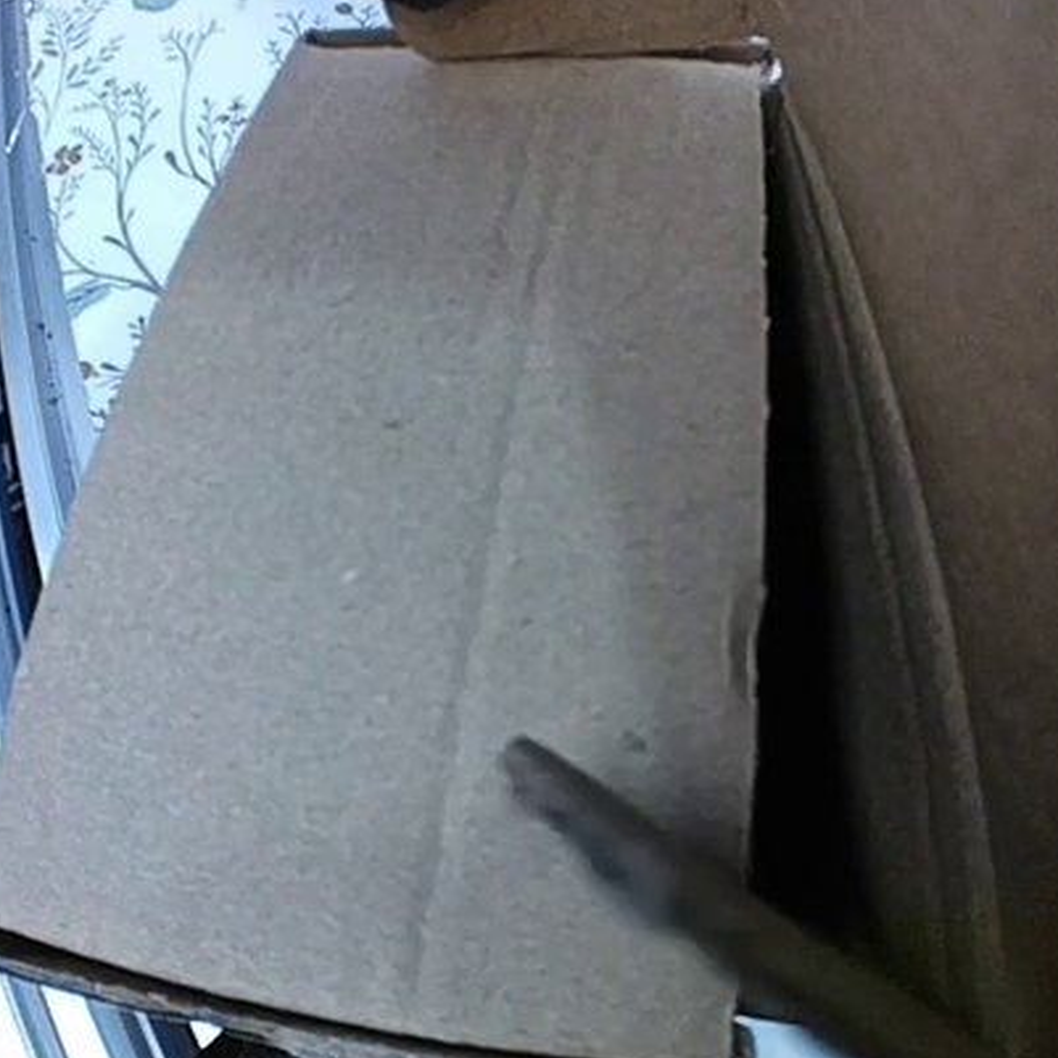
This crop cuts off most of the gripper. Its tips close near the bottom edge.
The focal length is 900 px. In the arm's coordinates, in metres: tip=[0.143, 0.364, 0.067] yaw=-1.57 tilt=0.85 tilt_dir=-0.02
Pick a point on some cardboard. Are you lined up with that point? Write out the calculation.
Cardboard: at (418, 507)
Going straight down, the gripper lands at: (605, 1025)
Offset right in the image: about -0.014 m
Offset up in the image: about 0.043 m
Image right, in the arm's axes = (cos(yaw), sin(yaw)) = (cos(-1.57), sin(-1.57)) = (0.001, -1.000)
Image up, in the arm's axes = (-sin(yaw), cos(yaw)) = (1.000, 0.001)
Move = offset right * image right + offset up * image up = -0.014 * (0.001, -1.000) + 0.043 * (1.000, 0.001) = (0.043, 0.014) m
New position = tip + move = (0.143, 0.364) + (0.043, 0.014) = (0.186, 0.378) m
Distance to move = sqrt(0.043^2 + 0.014^2) = 0.045 m
Lined up (within 0.02 m)? 0.045 >= 0.02, so no
